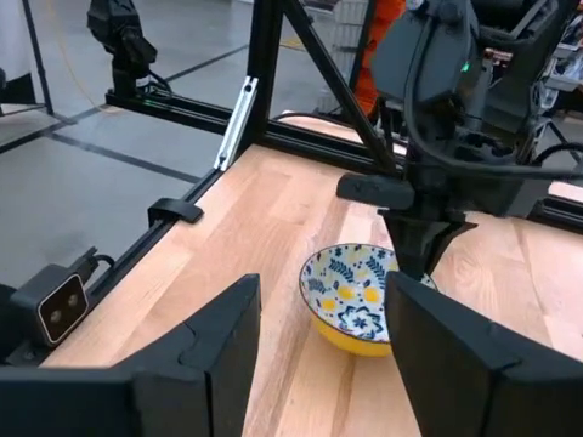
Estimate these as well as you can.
**Question:** How far is the surface at (510, 172) from me, looking through this camera, in centimetres?
**Answer:** 26.9

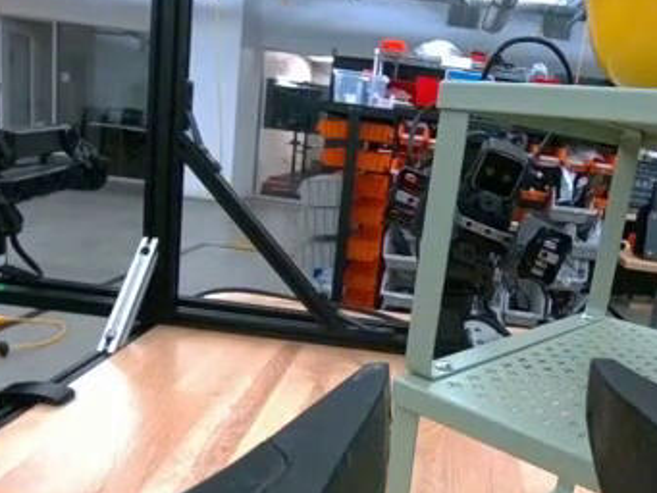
**Question:** How far is the surface at (309, 201) from me, looking through this camera, in centimetres?
**Answer:** 301.2

